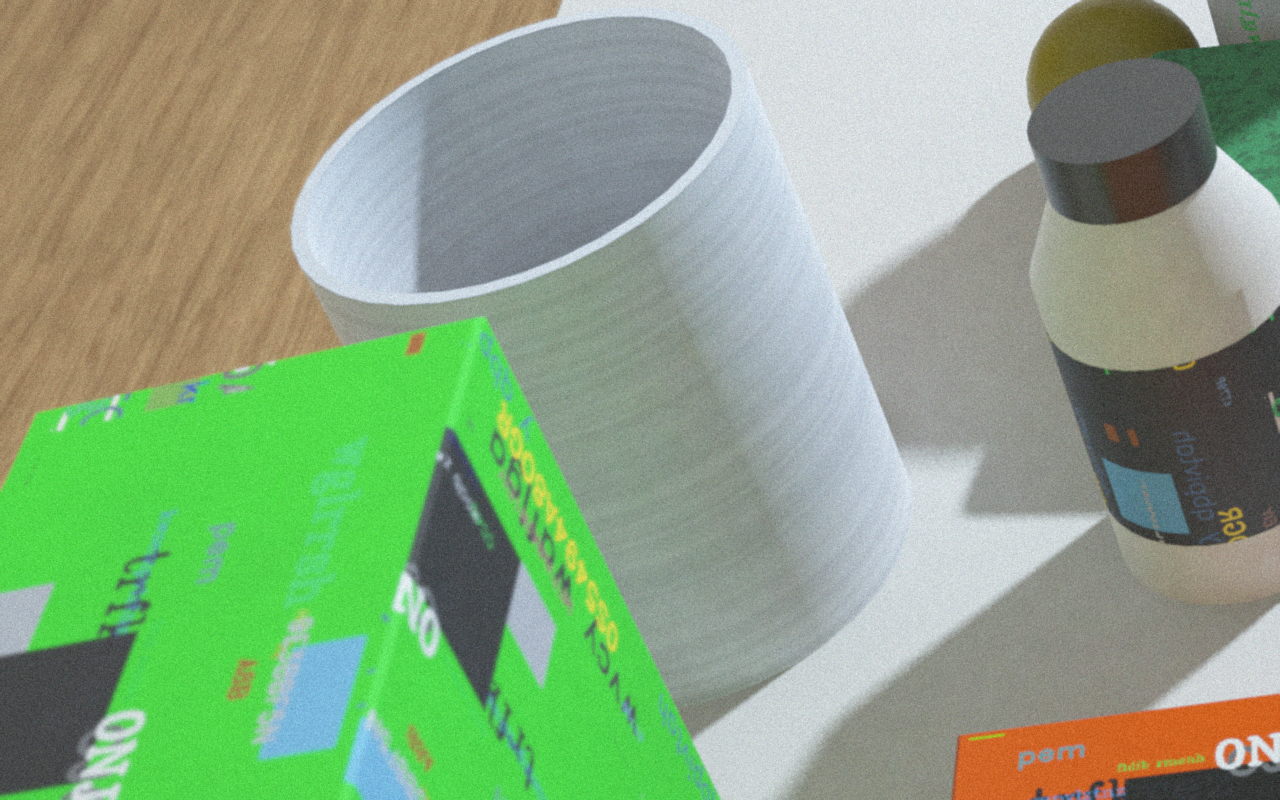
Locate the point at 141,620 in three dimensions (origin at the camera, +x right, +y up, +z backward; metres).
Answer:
(-0.056, -0.025, -0.314)

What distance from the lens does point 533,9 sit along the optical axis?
2449 millimetres

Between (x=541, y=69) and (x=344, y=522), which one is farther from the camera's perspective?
(x=541, y=69)

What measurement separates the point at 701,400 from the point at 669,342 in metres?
0.015

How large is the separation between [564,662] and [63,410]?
0.073 m

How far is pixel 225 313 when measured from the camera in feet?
7.316

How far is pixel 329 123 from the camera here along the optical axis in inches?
95.24

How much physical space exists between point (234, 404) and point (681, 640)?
20.2cm

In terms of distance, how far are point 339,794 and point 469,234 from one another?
30.0 centimetres

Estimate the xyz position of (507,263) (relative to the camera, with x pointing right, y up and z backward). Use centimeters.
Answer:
(-2.8, 2.8, -57.8)

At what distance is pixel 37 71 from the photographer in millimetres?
2720

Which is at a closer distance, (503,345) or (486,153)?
(503,345)

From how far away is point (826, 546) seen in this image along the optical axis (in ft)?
1.749

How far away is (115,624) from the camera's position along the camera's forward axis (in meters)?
0.315

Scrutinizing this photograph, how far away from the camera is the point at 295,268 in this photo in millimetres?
2246

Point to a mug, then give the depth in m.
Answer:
[638,328], 0.491 m

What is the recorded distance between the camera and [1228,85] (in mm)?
573
